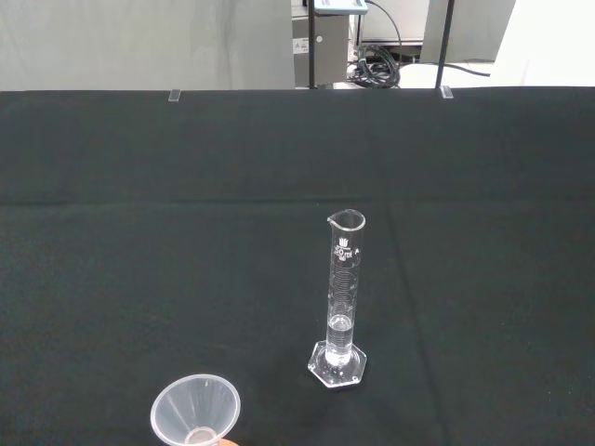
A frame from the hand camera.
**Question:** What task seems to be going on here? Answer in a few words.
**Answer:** Handling or measuring liquid

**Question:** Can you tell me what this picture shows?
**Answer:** A clear graduated cylinder with some liquid in it stands on a black cloth, with a translucent funnel near the bottom edge and cables and equipment in the background.

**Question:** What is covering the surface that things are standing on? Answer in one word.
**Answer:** Cloth

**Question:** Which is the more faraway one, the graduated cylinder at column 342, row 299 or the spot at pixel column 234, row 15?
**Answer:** spot at pixel column 234, row 15

